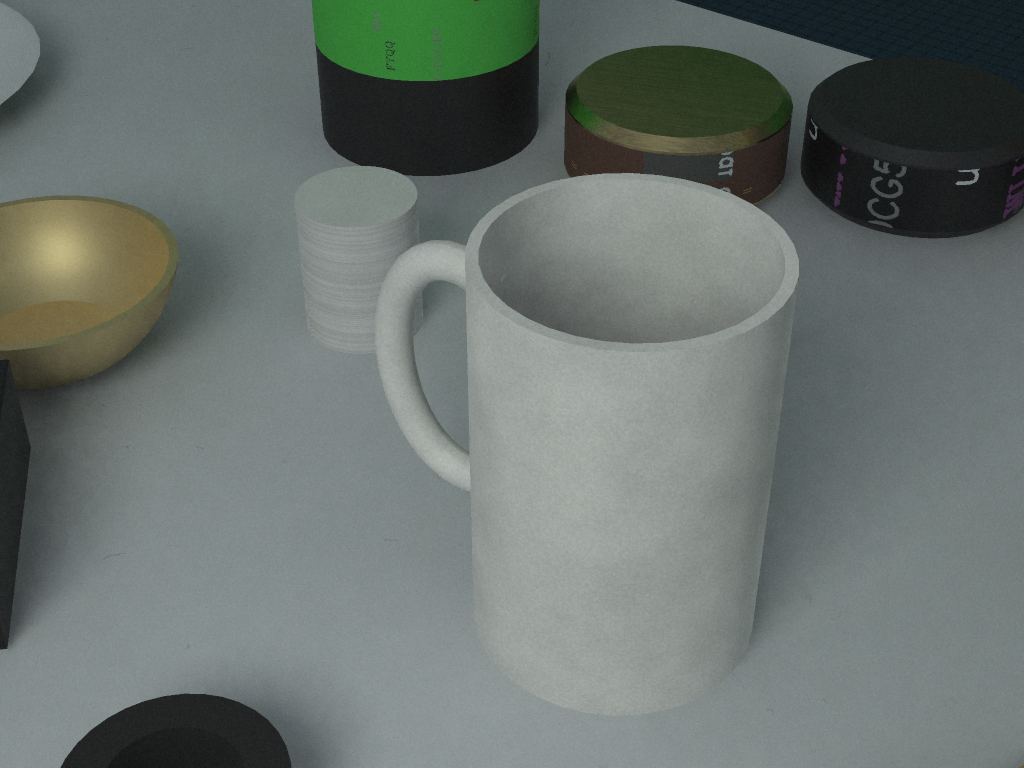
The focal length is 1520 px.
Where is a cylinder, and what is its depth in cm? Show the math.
Position in the image: (352, 249)
Endpoints: (354, 166), (363, 353)
Size in the image = sqrt((363 - 354)**2 + (353 - 166)**2) = 187 px
True size ~ 6.1 cm
Depth = focal length * true size / size in the image = 1520 * 6.1 / 187 = 49.6 cm
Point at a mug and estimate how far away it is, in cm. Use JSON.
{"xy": [609, 432], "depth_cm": 32.0}
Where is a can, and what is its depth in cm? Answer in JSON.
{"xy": [916, 147], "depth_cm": 53.2}
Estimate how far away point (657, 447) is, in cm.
32.2
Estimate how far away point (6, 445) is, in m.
0.42
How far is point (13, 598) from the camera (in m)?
0.41
